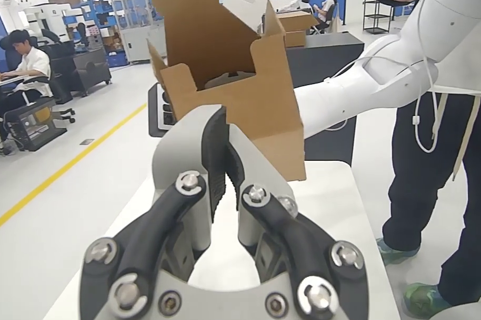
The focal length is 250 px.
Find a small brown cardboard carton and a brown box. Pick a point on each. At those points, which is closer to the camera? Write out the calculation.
Small brown cardboard carton: pixel (209, 43), depth ≈ 16.9 cm
Brown box: pixel (296, 22), depth ≈ 113.8 cm
Depths: 16.9 < 113.8
Closer to the camera: small brown cardboard carton
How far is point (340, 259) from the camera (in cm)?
7.2
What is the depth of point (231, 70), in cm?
19.7
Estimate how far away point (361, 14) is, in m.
6.035
